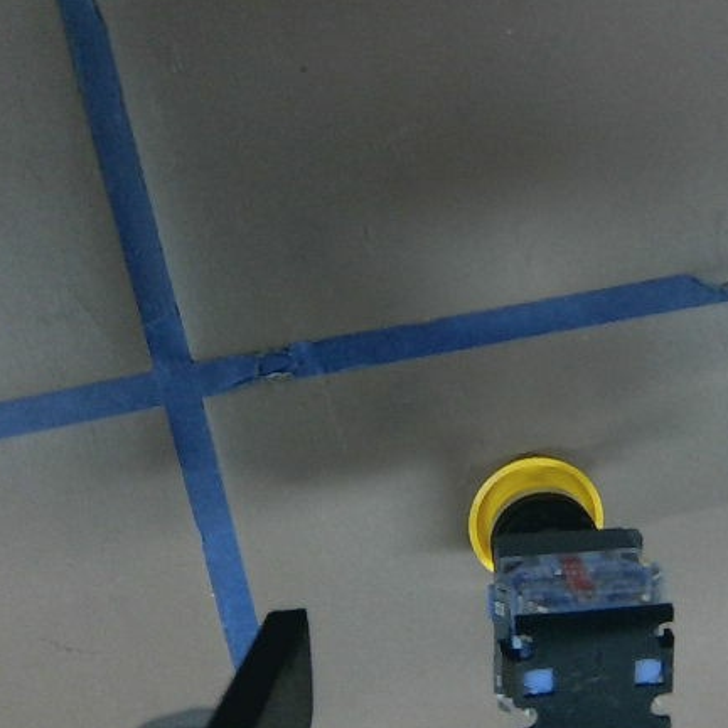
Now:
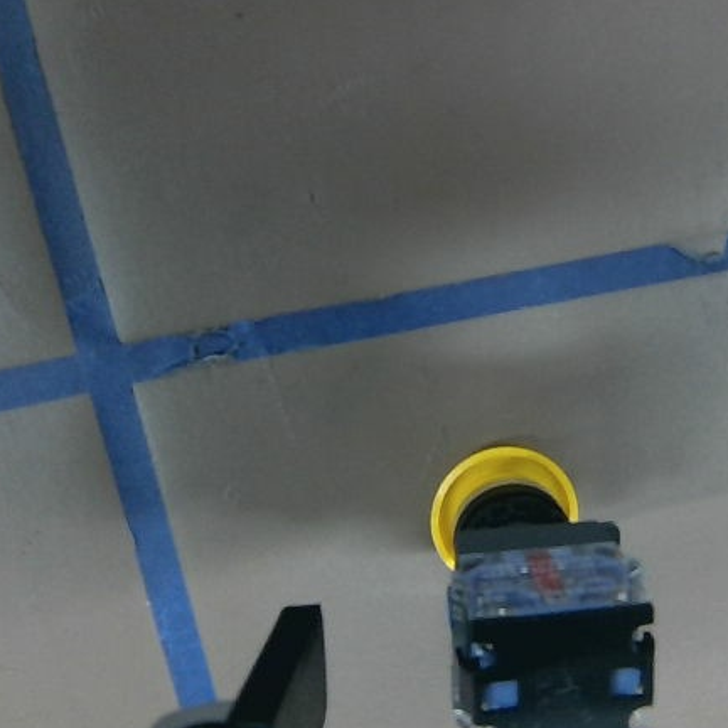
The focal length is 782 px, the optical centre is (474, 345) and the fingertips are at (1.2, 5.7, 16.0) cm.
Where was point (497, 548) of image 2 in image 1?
[533, 552]
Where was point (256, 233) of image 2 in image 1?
[315, 264]
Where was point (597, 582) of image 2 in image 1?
[623, 584]
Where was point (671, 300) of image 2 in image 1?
[692, 325]
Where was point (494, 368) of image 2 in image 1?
[528, 386]
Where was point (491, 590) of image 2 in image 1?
[530, 590]
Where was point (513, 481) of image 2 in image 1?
[544, 489]
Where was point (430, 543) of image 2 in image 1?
[468, 544]
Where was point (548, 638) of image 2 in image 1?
[581, 633]
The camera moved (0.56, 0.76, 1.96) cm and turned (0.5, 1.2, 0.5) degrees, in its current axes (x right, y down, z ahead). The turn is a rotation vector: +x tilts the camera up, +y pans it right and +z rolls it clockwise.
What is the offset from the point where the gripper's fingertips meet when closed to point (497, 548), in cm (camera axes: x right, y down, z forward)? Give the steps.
Match in image 1: (533, 552)
Lens distortion: small
Without the rotation = (533, 552) rotated by (-0.5, -1.2, -0.5) degrees = (519, 559)
Shift in x = 519 - 497 = 22 px
Pixels from centre = 519 - 474 = 45 px
Depth = (focal length · move right - pixels from centre · move ahead) / shift = (782 · 0.56 - 45 · 1.96) / 22 = (437.92 - 88.2) / 22 = 349.72 / 22 = 15.9 cm
Right of the camera = (x - centre x) · depth / focal length = (497 - 474) · 15.9 / 782 = 0.5 cm
Down from the camera = (y - centre y) · depth / focal length = (548 - 345) · 15.9 / 782 = 4.1 cm
Offset = (right, down, depth) - fingertips = (0.5, 4.1, 15.9) - (1.2, 5.7, 16.0) = (-0.7, -1.6, -0.1) cm
Would the fingertips close on that exact spot? maybe
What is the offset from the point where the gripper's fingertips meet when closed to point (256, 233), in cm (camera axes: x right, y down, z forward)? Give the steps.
Match in image 1: (315, 264)
Lens distortion: small
Without the rotation = (315, 264) rotated by (-0.5, -1.2, -0.5) degrees = (297, 272)
Shift in x = 297 - 256 = 41 px
Pixels from centre = 297 - 474 = -177 px
Depth = (focal length · move right - pixels from centre · move ahead) / shift = (782 · 0.56 - (-177) · 1.96) / 41 = (437.92 - (-346.92)) / 41 = 784.84 / 41 = 19.1 cm
Right of the camera = (x - centre x) · depth / focal length = (256 - 474) · 19.1 / 782 = -5.3 cm
Down from the camera = (y - centre y) · depth / focal length = (233 - 345) · 19.1 / 782 = -2.7 cm
Offset = (right, down, depth) - fingertips = (-5.3, -2.7, 19.1) - (1.2, 5.7, 16.0) = (-6.5, -8.4, 3.1) cm
Would the fingertips close on that exact spot? no
